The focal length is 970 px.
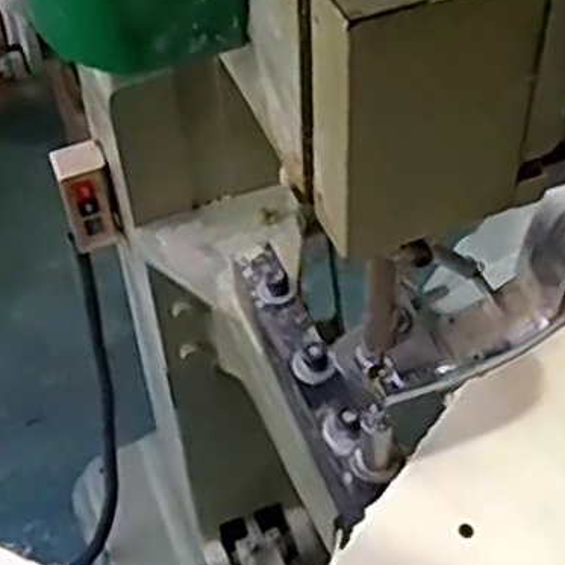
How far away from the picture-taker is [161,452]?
1.523 meters

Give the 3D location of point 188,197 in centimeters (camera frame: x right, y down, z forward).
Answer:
(-8.9, -8.0, 90.9)

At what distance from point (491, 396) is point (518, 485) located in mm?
59

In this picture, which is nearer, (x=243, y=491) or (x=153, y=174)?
(x=153, y=174)

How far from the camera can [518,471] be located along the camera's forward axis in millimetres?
614

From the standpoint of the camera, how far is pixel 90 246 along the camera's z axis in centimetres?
100.9

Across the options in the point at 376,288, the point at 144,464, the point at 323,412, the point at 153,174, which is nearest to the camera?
the point at 376,288

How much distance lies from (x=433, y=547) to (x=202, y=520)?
84.2cm

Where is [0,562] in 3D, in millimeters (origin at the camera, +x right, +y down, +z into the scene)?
(-168, 166, 576)

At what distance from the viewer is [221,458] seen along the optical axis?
1369mm

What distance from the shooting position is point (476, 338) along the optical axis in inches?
21.88

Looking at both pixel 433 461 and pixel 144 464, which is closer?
pixel 433 461

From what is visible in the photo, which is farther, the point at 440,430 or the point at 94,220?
the point at 94,220

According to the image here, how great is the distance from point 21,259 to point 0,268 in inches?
1.87

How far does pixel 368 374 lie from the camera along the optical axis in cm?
56.0

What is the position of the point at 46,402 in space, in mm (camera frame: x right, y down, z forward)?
(-439, 222, 1787)

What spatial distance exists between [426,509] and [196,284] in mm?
346

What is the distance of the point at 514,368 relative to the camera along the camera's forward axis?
0.648 m

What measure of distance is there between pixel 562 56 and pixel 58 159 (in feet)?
2.138

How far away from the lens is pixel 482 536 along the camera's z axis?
1.941ft

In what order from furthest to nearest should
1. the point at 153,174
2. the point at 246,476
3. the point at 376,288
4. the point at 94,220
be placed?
the point at 246,476
the point at 94,220
the point at 153,174
the point at 376,288

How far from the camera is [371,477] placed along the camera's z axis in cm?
61.8

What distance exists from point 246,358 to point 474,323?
333mm
